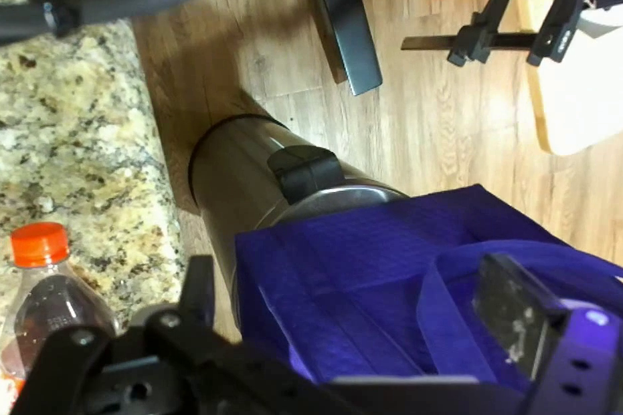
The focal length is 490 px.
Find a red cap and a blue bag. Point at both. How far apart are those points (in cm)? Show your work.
Red cap: at (39, 240), depth ≈ 27.8 cm
Blue bag: at (357, 279), depth ≈ 47.9 cm
Offset in the image plane ≈ 22.5 cm
Depth offset = 47.9 − 27.8 = 20.1 cm
Straight-line distance = √(offset in the image plane² + depth offset²) = √(22.5² + 20.1²) = 30.2 cm
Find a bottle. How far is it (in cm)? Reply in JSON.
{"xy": [57, 303], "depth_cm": 28.9}
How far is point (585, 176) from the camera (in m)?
1.467
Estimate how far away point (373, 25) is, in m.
1.174
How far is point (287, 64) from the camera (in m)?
1.161
